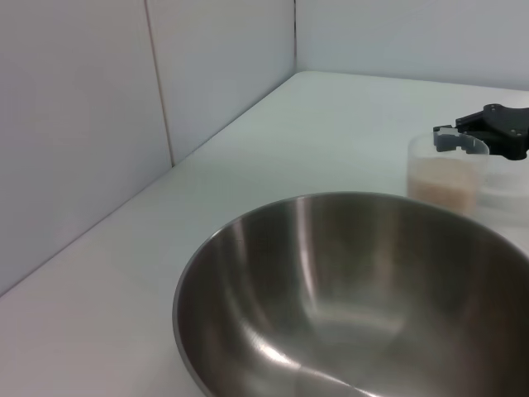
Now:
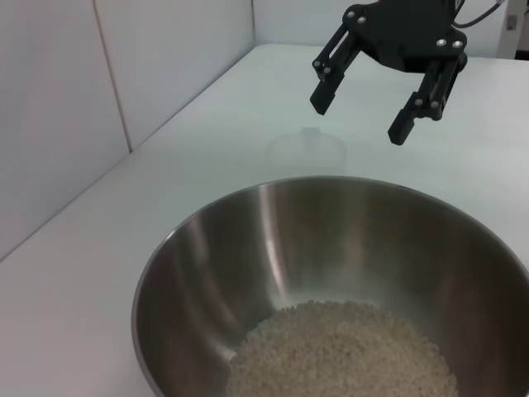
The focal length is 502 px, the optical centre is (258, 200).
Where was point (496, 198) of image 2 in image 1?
[526, 227]
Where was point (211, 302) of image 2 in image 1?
[246, 303]
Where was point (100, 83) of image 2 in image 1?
[153, 99]
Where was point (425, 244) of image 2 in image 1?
[453, 263]
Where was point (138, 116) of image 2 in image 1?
[184, 131]
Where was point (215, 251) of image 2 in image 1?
[253, 256]
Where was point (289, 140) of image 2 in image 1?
[325, 161]
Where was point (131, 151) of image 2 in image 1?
[173, 166]
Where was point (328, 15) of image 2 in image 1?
[369, 46]
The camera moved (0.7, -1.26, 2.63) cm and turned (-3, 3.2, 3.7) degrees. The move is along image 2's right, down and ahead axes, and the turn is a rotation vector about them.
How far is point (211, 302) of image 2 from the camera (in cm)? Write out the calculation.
Same point in image 1: (246, 303)
Lens distortion: small
Without the rotation = (246, 303) rotated by (3, -3.2, -3.7) degrees = (224, 278)
Disparity in y = 278 − 302 = -24 px
Pixels from centre = 278 − 200 = 78 px
Depth = (focal length × move down − pixels from centre × move ahead) / disparity = (502 × (-1.26) − 78 × 2.63) / (-24) = (-632.52 − 205.14) / (-24) = -837.66 / (-24) = 34.9 cm
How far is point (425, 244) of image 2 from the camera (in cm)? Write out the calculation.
Same point in image 1: (453, 263)
Lens distortion: small
Without the rotation = (453, 263) rotated by (3, -3.2, -3.7) degrees = (423, 224)
Disparity in y = 224 − 244 = -20 px
Pixels from centre = 224 − 200 = 24 px
Depth = (focal length × move down − pixels from centre × move ahead) / disparity = (502 × (-1.26) − 24 × 2.63) / (-20) = (-632.52 − 63.12) / (-20) = -695.64 / (-20) = 34.8 cm
